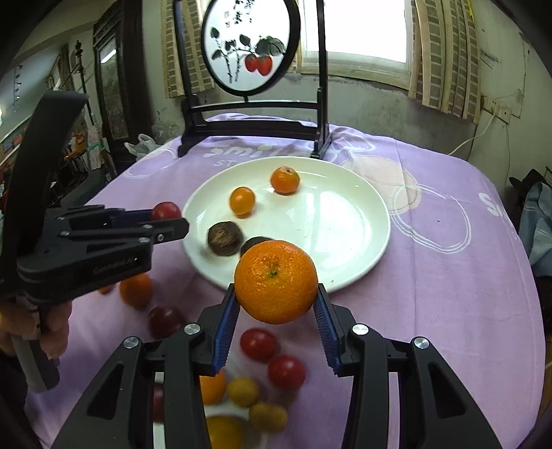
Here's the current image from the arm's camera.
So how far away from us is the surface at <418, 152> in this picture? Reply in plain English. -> Maybe 38.4 cm.
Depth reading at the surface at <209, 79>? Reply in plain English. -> Estimated at 87.2 cm.
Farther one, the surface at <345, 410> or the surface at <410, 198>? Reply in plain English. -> The more distant is the surface at <410, 198>.
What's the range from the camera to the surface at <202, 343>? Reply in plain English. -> I'd estimate 7.1 cm.
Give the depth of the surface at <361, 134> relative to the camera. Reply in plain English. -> That's 45.0 cm.
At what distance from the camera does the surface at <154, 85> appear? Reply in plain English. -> That's 104.2 cm.
